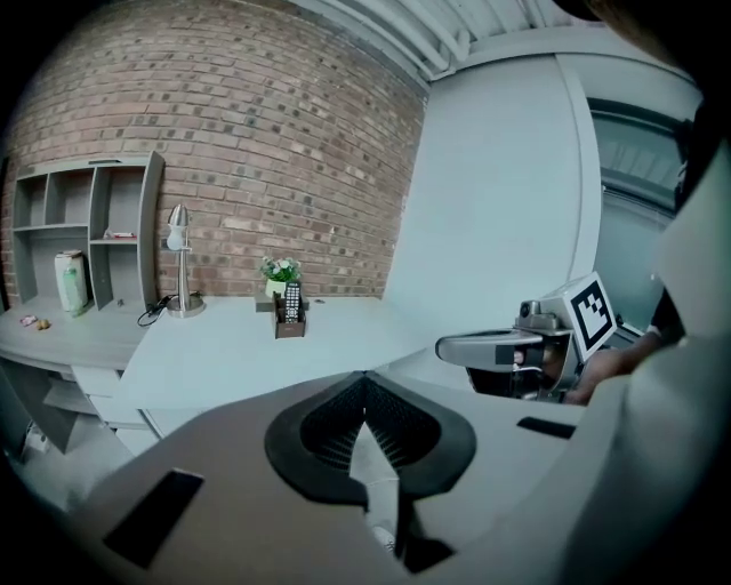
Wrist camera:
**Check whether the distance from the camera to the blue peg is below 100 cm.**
no blue peg visible

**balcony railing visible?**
no

